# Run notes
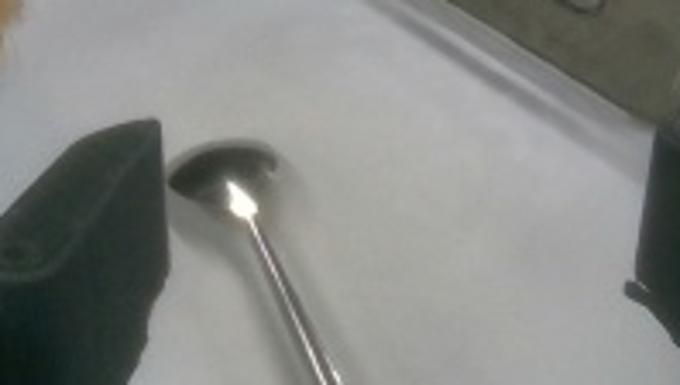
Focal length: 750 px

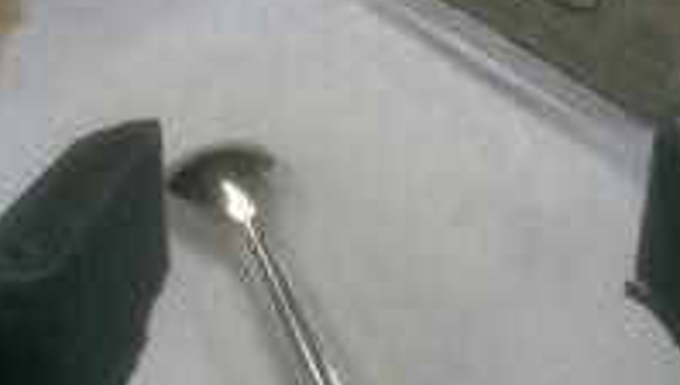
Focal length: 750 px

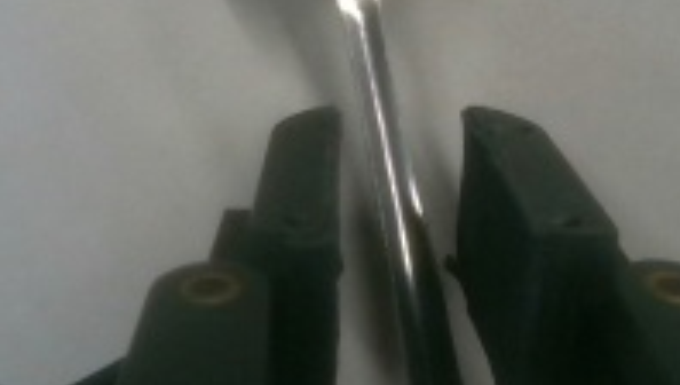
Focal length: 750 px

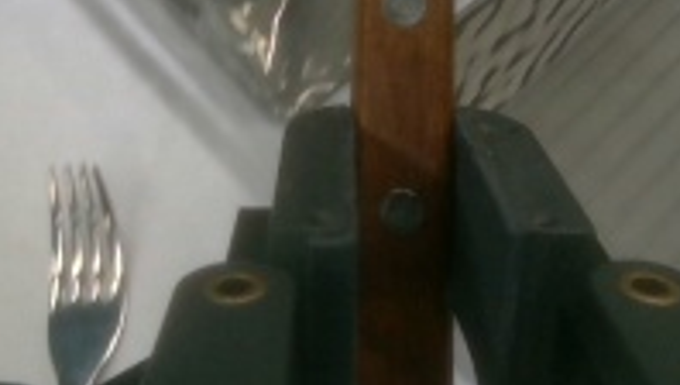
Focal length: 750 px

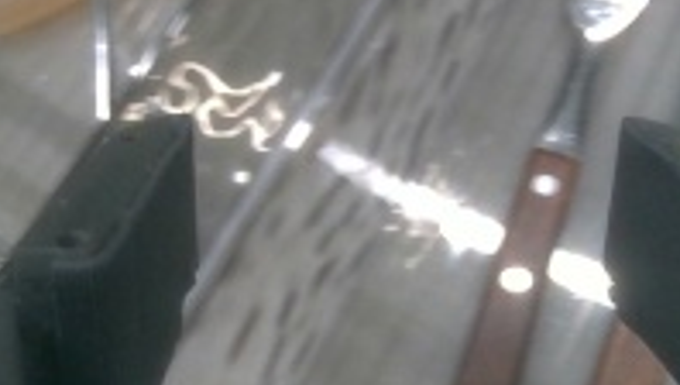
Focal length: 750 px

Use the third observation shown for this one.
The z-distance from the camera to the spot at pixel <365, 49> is 3.9 inches.
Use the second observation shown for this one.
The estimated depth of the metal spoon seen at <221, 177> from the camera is 10.0 inches.
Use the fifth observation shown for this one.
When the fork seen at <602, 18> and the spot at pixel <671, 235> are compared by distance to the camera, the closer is the spot at pixel <671, 235>.
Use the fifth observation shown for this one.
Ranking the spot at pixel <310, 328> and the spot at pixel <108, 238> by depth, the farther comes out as the spot at pixel <310, 328>.
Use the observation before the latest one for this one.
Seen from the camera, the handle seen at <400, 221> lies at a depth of 3.4 inches.
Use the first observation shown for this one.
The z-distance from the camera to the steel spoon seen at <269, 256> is 8.9 inches.
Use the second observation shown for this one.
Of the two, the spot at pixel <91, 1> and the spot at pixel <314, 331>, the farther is the spot at pixel <91, 1>.
